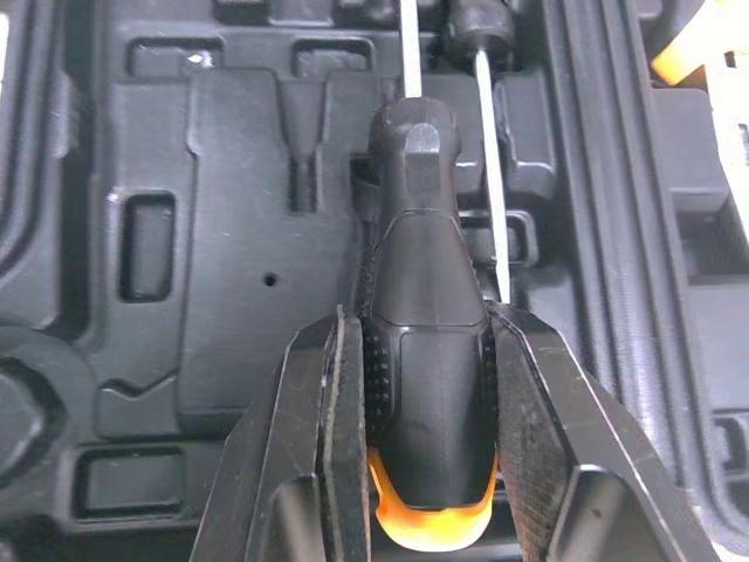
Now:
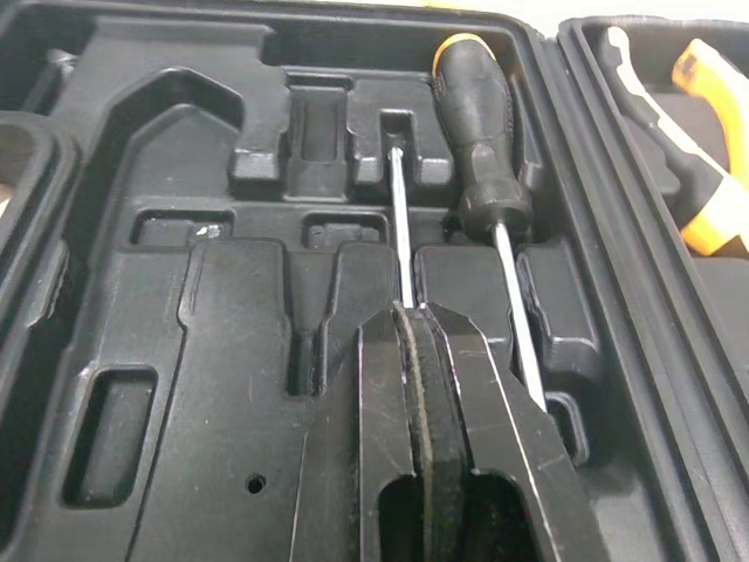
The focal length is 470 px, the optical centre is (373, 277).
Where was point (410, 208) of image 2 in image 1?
[395, 33]
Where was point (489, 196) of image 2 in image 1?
[472, 21]
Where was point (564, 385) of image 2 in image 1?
[523, 204]
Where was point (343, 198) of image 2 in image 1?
[329, 22]
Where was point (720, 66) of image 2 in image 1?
out of view
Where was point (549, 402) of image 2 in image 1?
[509, 218]
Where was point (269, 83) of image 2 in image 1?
out of view
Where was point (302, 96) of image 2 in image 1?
out of view
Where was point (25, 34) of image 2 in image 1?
out of view
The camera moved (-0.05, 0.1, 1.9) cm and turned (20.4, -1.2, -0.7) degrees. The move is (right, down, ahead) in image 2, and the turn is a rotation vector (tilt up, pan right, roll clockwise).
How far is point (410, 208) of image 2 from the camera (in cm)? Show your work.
In image 1: (395, 33)
Lens distortion: small
Corrected for the turn = (395, 33) rotated by (-20.4, 1.2, 0.7) degrees = (404, 219)
Shift in y = 219 - 208 = 11 px
Pixels from centre = 219 - 277 = -58 px
Depth = (focal length * move down - pixels from centre * move ahead) / shift = (470 * 0.1 - (-58) * 1.9) / 11 = (47 - (-110.2)) / 11 = 157.2 / 11 = 14.3 cm
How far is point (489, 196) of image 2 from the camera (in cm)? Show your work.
In image 1: (472, 21)
Lens distortion: small
Corrected for the turn = (472, 21) rotated by (-20.4, 1.2, 0.7) degrees = (472, 210)
Shift in x = 472 - 489 = -17 px
Pixels from centre = 472 - 373 = 99 px
Depth = (focal length * move right - pixels from centre * move ahead) / shift = (470 * (-0.05) - 99 * 1.9) / (-17) = (-23.5 - 188.1) / (-17) = -211.6 / (-17) = 12.4 cm
